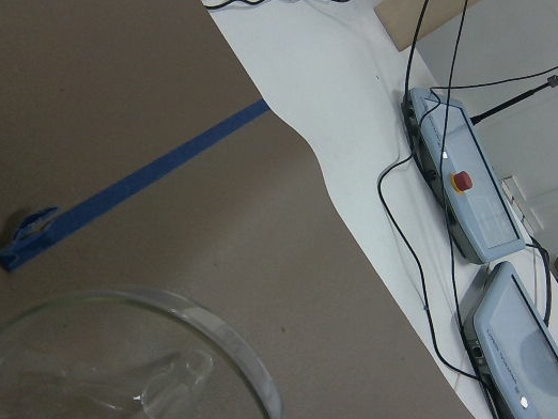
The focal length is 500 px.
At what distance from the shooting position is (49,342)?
0.684 feet

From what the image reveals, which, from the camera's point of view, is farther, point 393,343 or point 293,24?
point 293,24

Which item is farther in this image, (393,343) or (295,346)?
(393,343)

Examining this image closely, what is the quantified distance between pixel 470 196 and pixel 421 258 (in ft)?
0.65

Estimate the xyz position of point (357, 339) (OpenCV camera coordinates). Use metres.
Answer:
(0.055, 0.092, 0.355)

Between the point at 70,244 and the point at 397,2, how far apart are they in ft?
2.50

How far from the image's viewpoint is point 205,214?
0.967 feet

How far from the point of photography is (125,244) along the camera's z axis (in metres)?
0.25

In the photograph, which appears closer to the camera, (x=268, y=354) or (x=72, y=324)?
(x=72, y=324)

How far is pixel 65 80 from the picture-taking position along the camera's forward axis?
25.8 cm

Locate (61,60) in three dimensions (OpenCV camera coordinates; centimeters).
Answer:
(-11.7, -8.0, 26.1)

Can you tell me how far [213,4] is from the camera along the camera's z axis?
20.05 inches

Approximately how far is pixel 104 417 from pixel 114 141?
0.14 m

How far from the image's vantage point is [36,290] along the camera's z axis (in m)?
0.21

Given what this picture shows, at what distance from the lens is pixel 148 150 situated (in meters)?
0.28

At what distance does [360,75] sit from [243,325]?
20.53 inches

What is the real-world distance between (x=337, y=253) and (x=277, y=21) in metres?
0.34

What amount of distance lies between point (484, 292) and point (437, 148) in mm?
226

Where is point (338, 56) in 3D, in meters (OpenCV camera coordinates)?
(0.082, -0.213, 0.687)

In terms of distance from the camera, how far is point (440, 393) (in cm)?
40.5

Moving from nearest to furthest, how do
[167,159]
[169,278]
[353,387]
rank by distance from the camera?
[169,278], [167,159], [353,387]

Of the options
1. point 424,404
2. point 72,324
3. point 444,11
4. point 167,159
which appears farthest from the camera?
point 444,11

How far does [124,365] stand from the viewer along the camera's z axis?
0.742 feet
